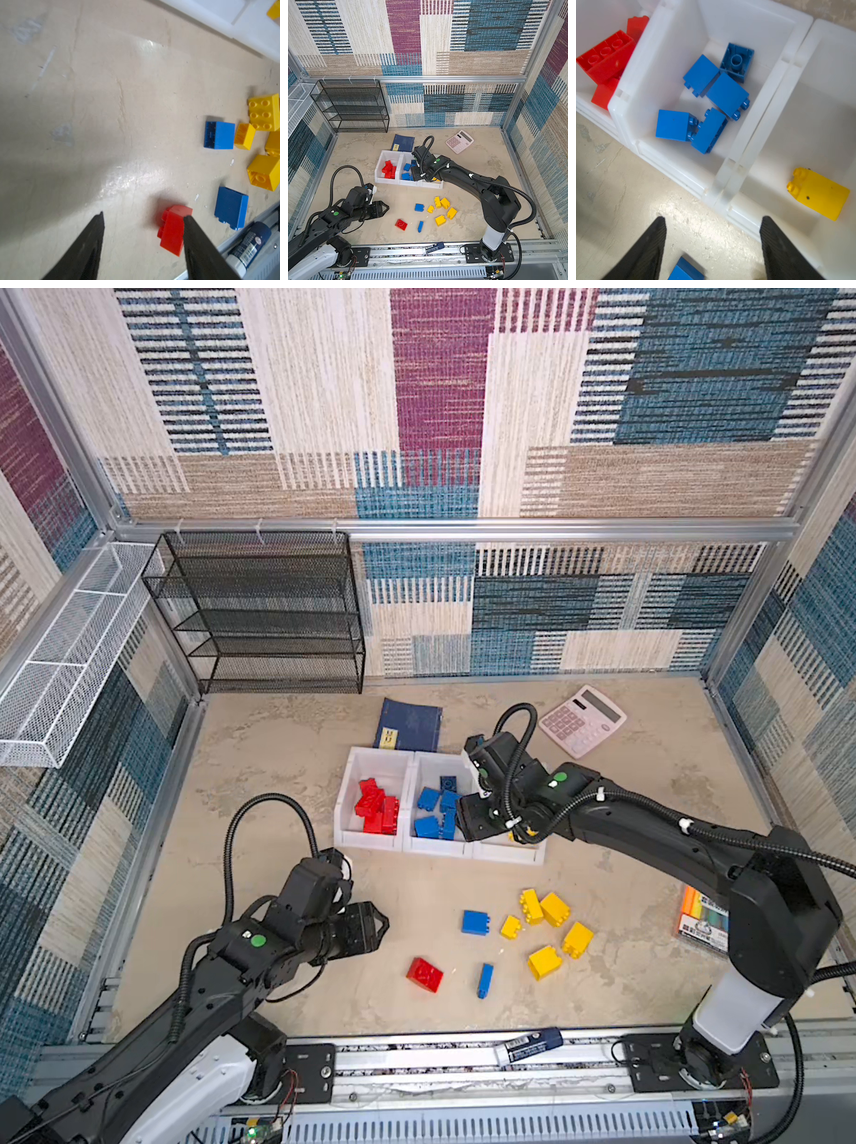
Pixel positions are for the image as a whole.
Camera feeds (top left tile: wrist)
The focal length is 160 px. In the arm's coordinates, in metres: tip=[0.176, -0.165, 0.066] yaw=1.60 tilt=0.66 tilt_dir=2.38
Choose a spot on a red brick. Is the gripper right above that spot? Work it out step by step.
Red brick: pixel (172, 230)
Where the gripper would land: (112, 194)
Gap right in the picture ≈ 0.050 m
Gap up in the picture ≈ -0.034 m
Picture right, in the arm's axes = (cos(yaw), sin(yaw)) = (cos(1.60), sin(1.60)) = (-0.029, 1.000)
Picture up, in the arm's axes = (-sin(yaw), cos(yaw)) = (-1.000, -0.029)
Move = gap right × picture right + gap up × picture up = 0.050 × (-0.029, 1.000) + (-0.034) × (-1.000, -0.029) = (0.033, 0.051) m
Target = tip + move = (0.176, -0.165) + (0.033, 0.051) = (0.209, -0.114) m
Distance to move = √(0.033² + 0.051²) = 0.061 m
Lined up (within 0.02 m)? 0.061 ≥ 0.02, so no
